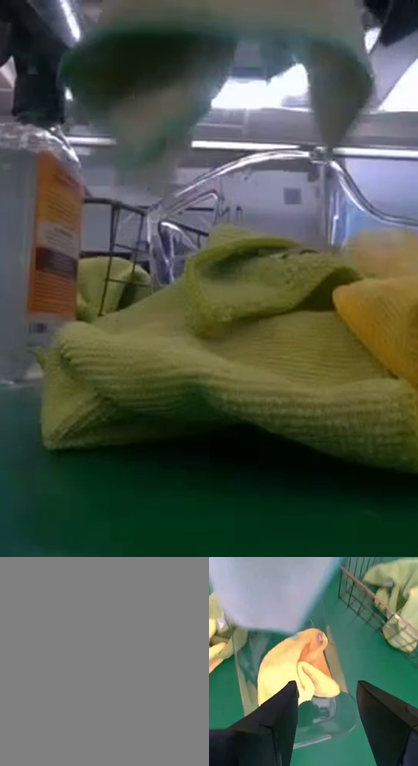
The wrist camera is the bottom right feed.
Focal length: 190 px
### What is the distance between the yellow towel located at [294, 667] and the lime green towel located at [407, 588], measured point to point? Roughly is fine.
about 28 cm

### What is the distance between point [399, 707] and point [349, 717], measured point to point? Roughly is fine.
about 32 cm

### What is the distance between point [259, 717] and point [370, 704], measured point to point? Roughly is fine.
about 5 cm

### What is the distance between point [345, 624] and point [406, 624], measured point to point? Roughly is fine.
about 15 cm

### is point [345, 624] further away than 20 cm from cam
yes

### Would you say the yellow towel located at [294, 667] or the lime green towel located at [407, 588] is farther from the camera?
the lime green towel

